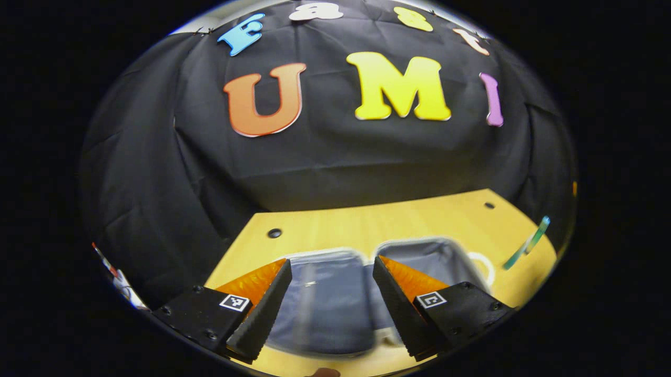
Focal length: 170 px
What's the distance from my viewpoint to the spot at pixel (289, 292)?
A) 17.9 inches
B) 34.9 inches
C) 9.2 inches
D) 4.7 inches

C)

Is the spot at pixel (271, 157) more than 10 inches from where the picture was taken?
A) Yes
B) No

A)

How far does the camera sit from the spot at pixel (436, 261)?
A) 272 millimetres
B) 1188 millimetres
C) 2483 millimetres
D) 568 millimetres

A)

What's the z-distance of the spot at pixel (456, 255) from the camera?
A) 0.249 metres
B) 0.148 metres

A)

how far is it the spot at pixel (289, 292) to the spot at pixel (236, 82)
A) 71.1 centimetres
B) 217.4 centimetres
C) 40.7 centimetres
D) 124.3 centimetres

A)

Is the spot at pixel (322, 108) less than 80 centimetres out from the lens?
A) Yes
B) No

A)

